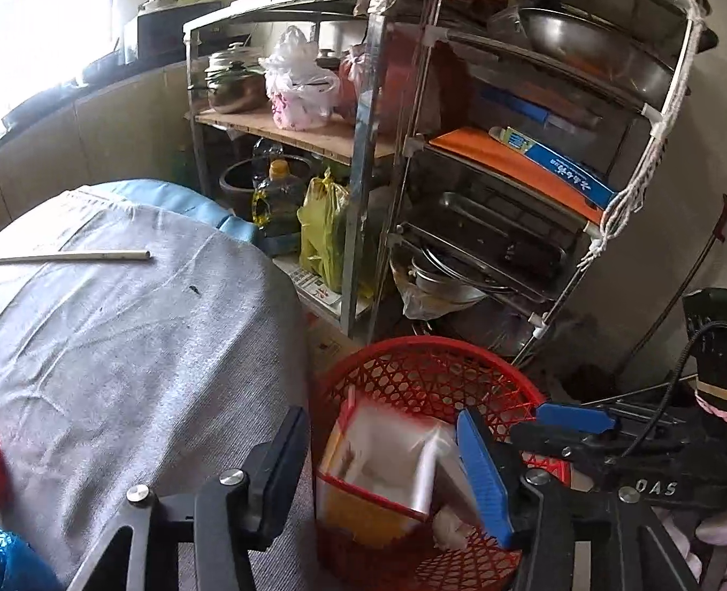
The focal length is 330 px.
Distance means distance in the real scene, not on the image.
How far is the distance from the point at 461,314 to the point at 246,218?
0.635 meters

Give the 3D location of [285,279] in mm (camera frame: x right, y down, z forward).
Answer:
(-64, -13, 267)

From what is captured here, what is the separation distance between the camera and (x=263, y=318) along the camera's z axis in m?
0.226

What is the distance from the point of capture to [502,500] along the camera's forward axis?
0.208ft

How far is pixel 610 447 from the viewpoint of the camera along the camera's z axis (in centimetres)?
11.3

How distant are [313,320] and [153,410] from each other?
314mm

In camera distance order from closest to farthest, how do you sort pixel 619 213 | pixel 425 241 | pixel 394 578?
1. pixel 394 578
2. pixel 619 213
3. pixel 425 241

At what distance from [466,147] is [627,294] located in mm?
651

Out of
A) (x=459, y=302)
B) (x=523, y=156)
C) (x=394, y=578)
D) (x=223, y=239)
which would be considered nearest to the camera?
(x=394, y=578)

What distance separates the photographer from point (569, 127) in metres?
0.437

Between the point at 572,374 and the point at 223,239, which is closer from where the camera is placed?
the point at 223,239

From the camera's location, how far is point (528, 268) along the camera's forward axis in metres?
0.542

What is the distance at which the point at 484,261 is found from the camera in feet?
1.660

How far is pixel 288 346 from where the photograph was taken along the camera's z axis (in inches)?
8.71

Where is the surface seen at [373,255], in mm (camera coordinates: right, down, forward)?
(19, -83, 676)

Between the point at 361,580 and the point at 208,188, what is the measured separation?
43.43 inches

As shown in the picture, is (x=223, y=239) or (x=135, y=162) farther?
(x=135, y=162)

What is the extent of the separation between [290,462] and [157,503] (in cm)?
4.2

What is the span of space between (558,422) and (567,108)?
535 mm

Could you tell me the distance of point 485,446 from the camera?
3.41 inches

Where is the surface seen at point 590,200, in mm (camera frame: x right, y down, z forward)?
(338, -155, 396)

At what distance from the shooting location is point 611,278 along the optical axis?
703mm

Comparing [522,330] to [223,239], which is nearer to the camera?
[223,239]
